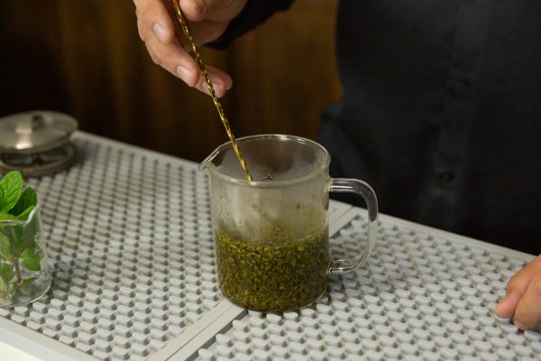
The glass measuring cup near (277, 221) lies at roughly 32.2 in from the camera.
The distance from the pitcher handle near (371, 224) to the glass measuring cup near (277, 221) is 3.4 in.
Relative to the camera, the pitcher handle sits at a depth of 33.7 in.
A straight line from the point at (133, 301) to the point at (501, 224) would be 17.3 in long.
